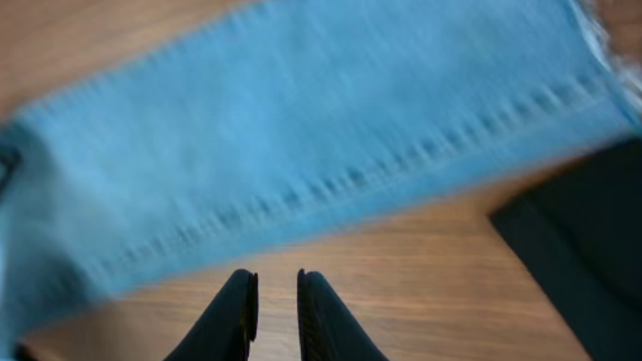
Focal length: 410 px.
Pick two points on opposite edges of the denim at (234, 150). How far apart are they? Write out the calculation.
Actual size ≈ 16.3 cm
Edges: (194, 32), (268, 247)
Size in the image = √((268 - 194)² + (247 - 32)²) = 227 px
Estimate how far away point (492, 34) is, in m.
0.218
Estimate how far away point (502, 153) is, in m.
0.218
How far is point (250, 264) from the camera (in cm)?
28.9
